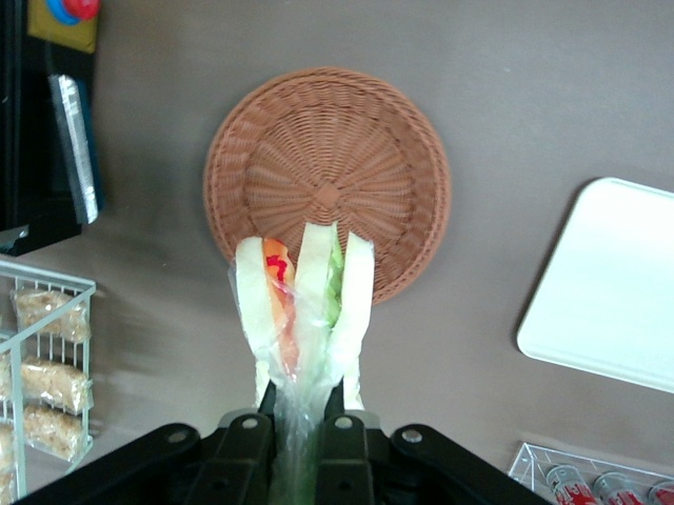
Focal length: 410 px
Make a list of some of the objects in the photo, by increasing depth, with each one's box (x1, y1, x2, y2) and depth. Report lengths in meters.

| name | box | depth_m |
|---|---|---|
| black machine | [0, 0, 101, 256] | 0.474 |
| white wire basket | [0, 260, 96, 499] | 0.496 |
| round brown wicker basket | [204, 67, 451, 303] | 0.508 |
| white tray | [517, 178, 674, 392] | 0.561 |
| wrapped bread roll | [13, 288, 91, 343] | 0.566 |
| wrapped bread roll | [21, 357, 92, 415] | 0.594 |
| wrapped bread roll | [24, 405, 86, 462] | 0.617 |

